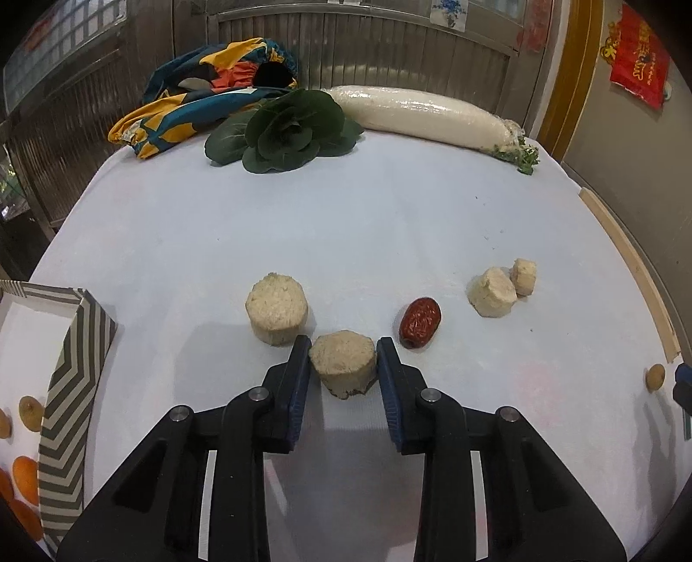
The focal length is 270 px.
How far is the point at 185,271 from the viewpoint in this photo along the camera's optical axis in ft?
0.508

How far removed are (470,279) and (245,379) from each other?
0.150 metres

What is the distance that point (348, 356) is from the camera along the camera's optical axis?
106 mm

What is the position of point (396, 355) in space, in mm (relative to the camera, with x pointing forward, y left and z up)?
(103, -22, -29)

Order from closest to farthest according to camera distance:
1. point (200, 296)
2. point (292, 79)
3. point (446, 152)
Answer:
point (200, 296) < point (446, 152) < point (292, 79)

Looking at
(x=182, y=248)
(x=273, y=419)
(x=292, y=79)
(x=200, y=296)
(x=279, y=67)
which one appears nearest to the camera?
(x=273, y=419)

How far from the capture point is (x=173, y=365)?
0.116 m

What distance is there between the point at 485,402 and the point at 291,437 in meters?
0.103

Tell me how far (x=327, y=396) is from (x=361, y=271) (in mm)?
79

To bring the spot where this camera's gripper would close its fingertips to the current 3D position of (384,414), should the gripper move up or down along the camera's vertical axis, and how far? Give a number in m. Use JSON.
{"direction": "down", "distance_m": 0.026}

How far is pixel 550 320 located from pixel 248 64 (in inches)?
19.83

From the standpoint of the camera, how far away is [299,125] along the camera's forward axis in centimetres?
25.0

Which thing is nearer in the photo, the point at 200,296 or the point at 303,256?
the point at 200,296

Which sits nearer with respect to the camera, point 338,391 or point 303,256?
point 338,391

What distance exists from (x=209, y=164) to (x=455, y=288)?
0.890 ft

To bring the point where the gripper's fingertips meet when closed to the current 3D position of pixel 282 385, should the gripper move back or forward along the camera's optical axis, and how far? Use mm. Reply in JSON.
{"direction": "back", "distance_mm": 45}

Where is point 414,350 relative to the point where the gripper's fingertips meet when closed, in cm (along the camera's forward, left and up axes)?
(0.2, -3.8, -0.1)

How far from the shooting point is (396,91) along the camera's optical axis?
0.924 ft

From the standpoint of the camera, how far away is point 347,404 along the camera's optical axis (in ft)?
0.374

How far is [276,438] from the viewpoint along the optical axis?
6.5 cm

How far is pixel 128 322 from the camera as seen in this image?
0.417 ft

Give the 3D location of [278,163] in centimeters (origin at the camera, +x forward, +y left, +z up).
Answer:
(23.4, 6.2, 11.5)

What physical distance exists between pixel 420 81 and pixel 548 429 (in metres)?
0.598

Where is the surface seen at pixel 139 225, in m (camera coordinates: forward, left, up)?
(0.184, 0.181, 0.051)

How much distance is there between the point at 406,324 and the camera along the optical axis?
0.425ft

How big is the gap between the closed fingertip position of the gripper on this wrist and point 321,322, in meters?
0.020
